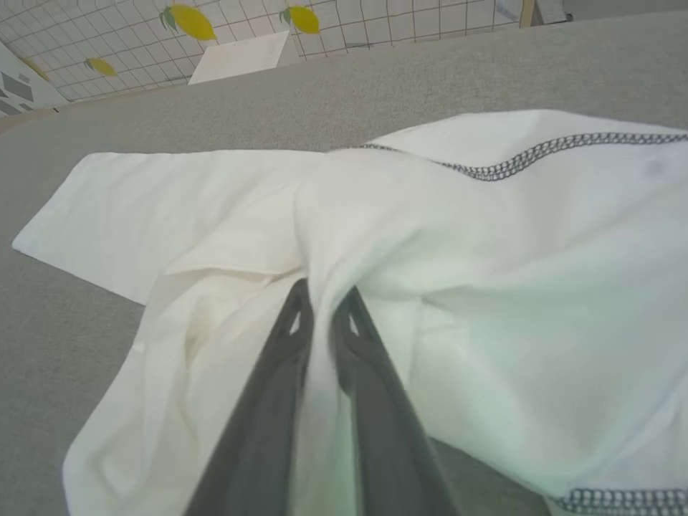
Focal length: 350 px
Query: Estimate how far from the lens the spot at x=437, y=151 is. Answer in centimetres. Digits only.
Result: 18.4
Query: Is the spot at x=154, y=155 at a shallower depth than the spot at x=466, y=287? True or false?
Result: false
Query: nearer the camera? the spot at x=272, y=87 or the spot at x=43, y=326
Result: spot at x=43, y=326
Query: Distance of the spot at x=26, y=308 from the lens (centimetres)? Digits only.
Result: 22.9
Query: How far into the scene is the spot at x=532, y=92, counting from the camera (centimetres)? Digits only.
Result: 22.0
